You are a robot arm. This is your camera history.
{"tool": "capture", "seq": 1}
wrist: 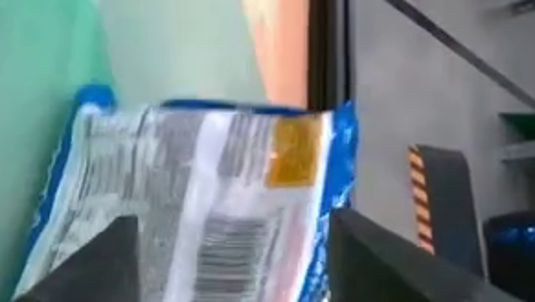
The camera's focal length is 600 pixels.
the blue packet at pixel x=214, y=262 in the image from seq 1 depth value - 16.8 centimeters
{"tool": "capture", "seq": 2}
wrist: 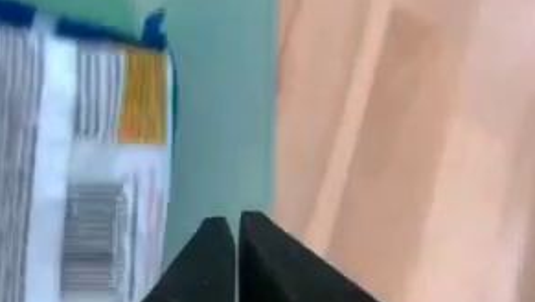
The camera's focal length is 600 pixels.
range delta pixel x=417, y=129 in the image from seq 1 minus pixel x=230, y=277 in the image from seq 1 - 192.2 centimeters
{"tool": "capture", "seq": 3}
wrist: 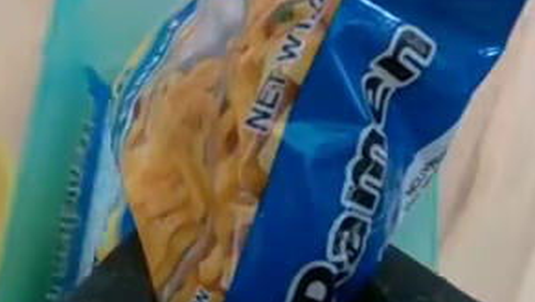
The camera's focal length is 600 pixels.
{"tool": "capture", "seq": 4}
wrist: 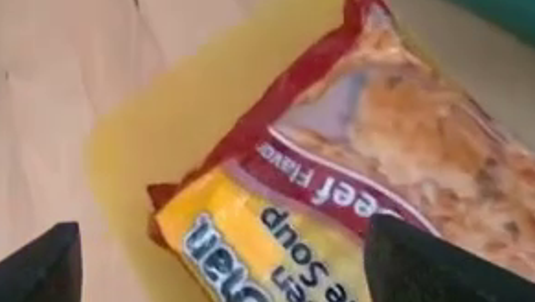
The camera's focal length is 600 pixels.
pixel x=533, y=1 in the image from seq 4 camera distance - 23.9 centimeters
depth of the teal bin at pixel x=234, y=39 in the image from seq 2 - 22.1 centimeters
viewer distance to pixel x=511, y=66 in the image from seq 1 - 286.3 centimeters
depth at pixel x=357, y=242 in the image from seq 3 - 7.4 centimeters
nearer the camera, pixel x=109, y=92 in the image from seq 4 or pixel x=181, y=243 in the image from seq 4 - pixel x=181, y=243 in the image from seq 4
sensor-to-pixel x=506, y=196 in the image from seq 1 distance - 254.4 centimeters
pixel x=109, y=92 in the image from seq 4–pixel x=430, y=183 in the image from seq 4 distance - 17.1 centimeters
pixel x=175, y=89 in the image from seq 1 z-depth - 27.2 centimeters
